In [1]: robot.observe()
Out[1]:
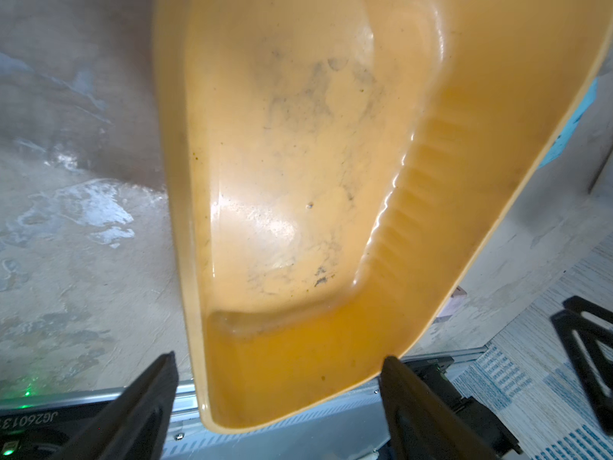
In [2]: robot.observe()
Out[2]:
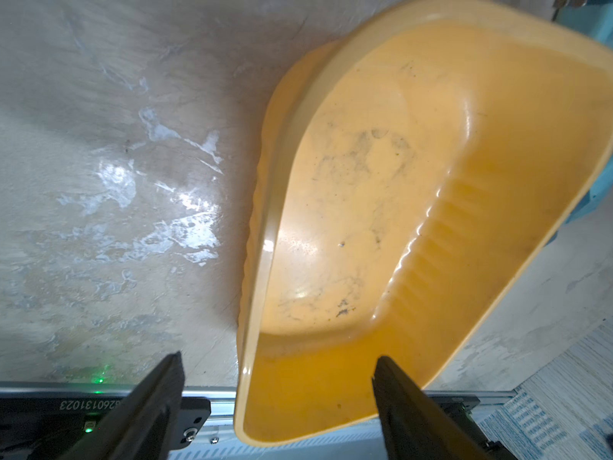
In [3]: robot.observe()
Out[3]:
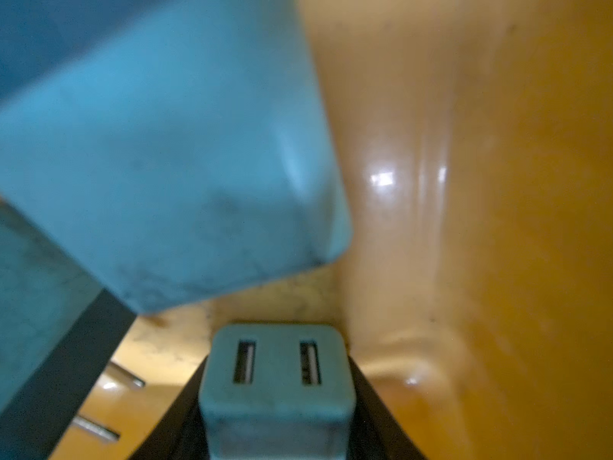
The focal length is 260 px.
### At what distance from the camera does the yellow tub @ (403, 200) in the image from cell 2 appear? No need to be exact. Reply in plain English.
The camera is 7 inches from the yellow tub @ (403, 200) in the image from cell 2.

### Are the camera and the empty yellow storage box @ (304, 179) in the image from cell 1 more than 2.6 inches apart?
yes

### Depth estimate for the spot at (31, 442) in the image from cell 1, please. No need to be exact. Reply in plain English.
Somewhere near 6 inches.

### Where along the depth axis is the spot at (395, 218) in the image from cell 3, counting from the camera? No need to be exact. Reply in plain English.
3 inches from the camera.

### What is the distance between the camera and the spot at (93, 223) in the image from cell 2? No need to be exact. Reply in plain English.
The depth is 5 inches.

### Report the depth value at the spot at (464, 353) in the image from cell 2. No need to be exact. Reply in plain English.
16 inches.

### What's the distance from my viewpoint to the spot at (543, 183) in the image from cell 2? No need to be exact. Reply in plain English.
The spot at (543, 183) in the image from cell 2 sits about 6 inches away.

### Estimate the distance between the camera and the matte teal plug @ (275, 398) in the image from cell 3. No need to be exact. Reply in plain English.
Looks like 3 inches.

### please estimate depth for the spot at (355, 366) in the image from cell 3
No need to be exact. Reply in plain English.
About 3 inches.

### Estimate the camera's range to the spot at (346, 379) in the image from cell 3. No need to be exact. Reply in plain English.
Approximately 3 inches.

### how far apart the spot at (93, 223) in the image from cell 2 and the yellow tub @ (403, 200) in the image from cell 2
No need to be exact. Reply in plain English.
About 7 inches.

